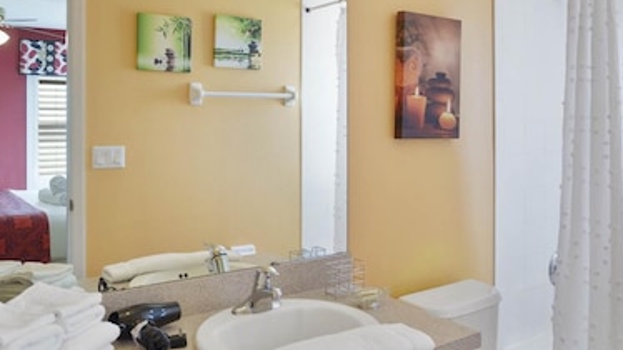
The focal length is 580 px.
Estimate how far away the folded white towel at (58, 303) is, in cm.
127.1
